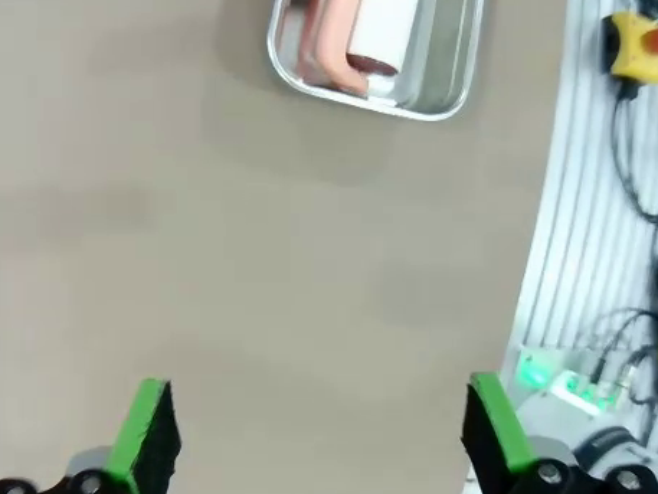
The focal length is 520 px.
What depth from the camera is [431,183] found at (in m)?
0.37

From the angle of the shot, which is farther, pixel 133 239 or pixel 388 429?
pixel 388 429

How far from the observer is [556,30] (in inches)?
15.05

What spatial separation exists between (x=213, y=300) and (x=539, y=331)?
0.43 meters

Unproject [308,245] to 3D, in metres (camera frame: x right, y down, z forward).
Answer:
(-0.014, -0.001, 0.353)

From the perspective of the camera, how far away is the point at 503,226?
0.40m

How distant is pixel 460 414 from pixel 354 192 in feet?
0.69

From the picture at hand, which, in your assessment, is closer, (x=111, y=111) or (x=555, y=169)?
(x=111, y=111)

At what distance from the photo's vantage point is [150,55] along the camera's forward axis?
0.30 metres

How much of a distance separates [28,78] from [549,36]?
15.38 inches

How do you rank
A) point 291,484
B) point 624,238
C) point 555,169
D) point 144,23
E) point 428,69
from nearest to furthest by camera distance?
point 144,23
point 428,69
point 291,484
point 555,169
point 624,238

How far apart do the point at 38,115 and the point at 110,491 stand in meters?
0.27

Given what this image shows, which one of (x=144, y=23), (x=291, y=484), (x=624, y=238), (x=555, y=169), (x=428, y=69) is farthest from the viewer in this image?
(x=624, y=238)

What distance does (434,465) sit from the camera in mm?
420

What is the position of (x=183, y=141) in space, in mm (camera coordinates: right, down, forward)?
(-92, -67, 318)

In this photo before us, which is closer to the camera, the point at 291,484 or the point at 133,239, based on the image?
the point at 133,239

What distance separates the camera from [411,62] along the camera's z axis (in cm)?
34.6

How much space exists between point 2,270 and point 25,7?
0.17m

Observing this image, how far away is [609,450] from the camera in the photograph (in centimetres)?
48.2

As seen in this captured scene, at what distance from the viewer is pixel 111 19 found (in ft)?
0.95

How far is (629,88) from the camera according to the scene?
56.4 cm

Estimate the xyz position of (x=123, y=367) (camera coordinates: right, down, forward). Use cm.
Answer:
(-13.9, 8.3, 33.0)

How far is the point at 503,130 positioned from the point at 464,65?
0.311 ft
